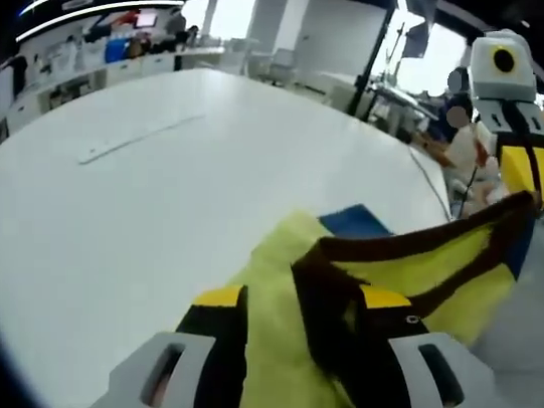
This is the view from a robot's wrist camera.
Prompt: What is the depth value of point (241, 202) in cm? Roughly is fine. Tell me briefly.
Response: That's 26 centimeters.

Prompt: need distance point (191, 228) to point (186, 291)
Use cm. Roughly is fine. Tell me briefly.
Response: Straight line: 7 centimeters.

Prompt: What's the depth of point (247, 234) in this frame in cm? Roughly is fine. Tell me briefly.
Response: Maybe 22 centimeters.

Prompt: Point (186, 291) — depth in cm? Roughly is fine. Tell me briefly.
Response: Maybe 16 centimeters.

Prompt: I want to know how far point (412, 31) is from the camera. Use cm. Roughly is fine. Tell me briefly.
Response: 93 centimeters, roughly.

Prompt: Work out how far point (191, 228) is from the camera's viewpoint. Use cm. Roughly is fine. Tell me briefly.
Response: I'd estimate 21 centimeters.

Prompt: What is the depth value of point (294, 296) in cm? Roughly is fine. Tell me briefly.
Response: Close to 17 centimeters.

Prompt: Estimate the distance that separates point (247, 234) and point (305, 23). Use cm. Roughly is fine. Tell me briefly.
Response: roughly 546 centimeters

